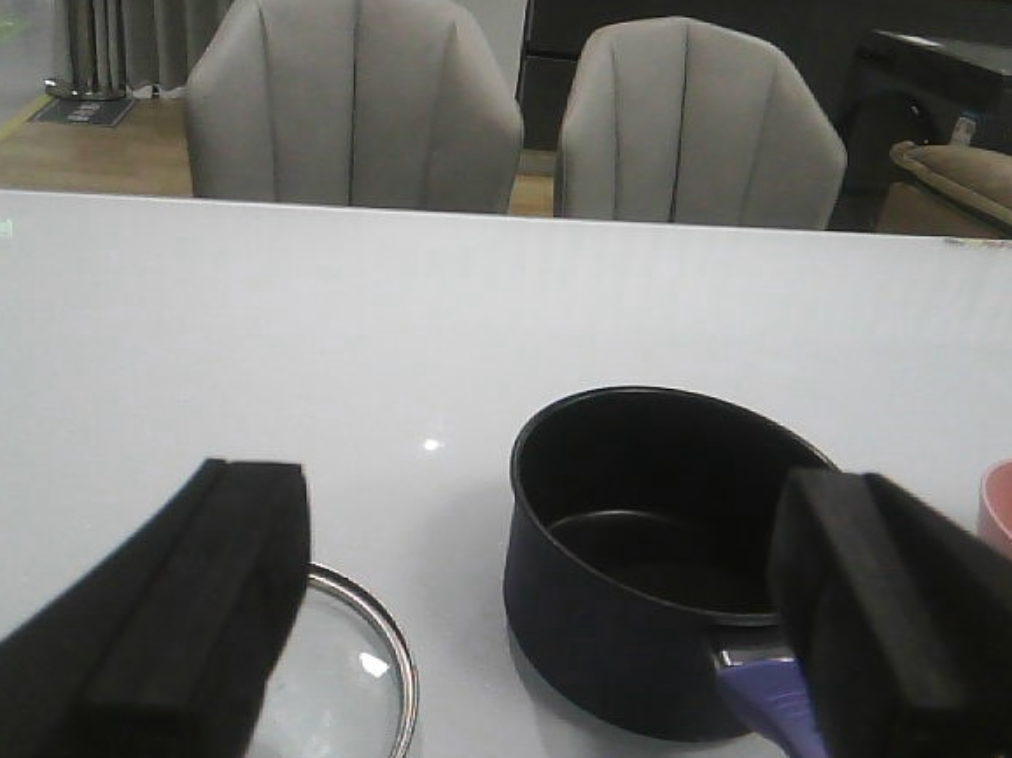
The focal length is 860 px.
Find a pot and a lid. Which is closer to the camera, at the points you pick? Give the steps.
Pot: pixel (638, 603), depth ≈ 33.6 cm
Lid: pixel (342, 687), depth ≈ 38.6 cm
Compare the depths: 33.6 < 38.6
Closer: pot
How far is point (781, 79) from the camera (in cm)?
140.7
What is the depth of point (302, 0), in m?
1.279
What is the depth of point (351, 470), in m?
0.520
